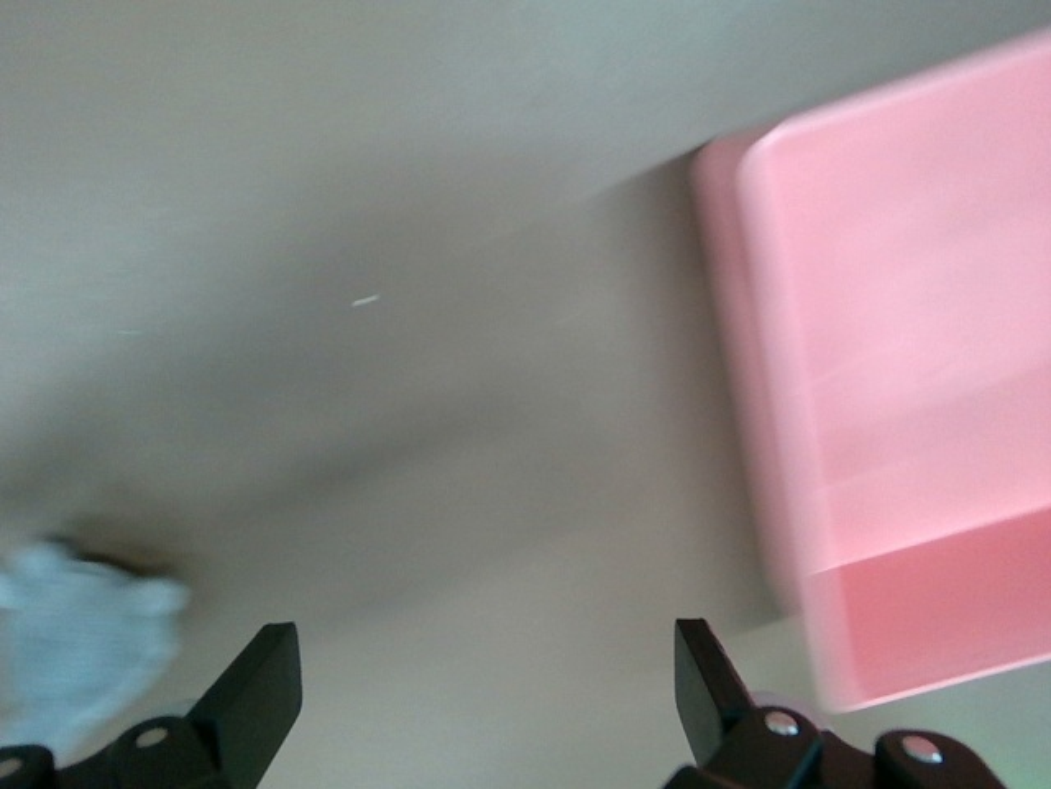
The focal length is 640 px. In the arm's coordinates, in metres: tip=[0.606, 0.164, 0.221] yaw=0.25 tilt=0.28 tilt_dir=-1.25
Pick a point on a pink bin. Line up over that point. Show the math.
Pink bin: at (877, 222)
Spot straight below the gripper: (497, 354)
Offset right in the image ≈ 0.211 m
Offset up in the image ≈ 0.070 m
Image right, in the arm's axes = (cos(yaw), sin(yaw)) = (cos(0.25), sin(0.25)) = (0.969, 0.247)
Image up, in the arm's axes = (-sin(yaw), cos(yaw)) = (-0.247, 0.969)
Move = offset right × image right + offset up × image up = 0.211 × (0.969, 0.247) + 0.070 × (-0.247, 0.969) = (0.187, 0.120) m
Target = tip + move = (0.606, 0.164) + (0.187, 0.120) = (0.793, 0.284) m
Length of the move = √(0.187² + 0.120²) = 0.222 m
Lined up to begin with (within 0.02 m)? 0.222 ≥ 0.02, so no
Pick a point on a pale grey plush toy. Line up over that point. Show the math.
Pale grey plush toy: at (89, 628)
Spot straight below the gripper: (497, 354)
Offset right in the image ≈ -0.280 m
Offset up in the image ≈ -0.186 m
Image right, in the arm's axes = (cos(yaw), sin(yaw)) = (cos(0.25), sin(0.25)) = (0.969, 0.247)
Image up, in the arm's axes = (-sin(yaw), cos(yaw)) = (-0.247, 0.969)
Move = offset right × image right + offset up × image up = -0.280 × (0.969, 0.247) + (-0.186) × (-0.247, 0.969) = (-0.225, -0.249) m
Target = tip + move = (0.606, 0.164) + (-0.225, -0.249) = (0.381, -0.085) m
Length of the move = √((-0.225)² + (-0.249)²) = 0.336 m
Lined up to begin with (within 0.02 m)? 0.336 ≥ 0.02, so no
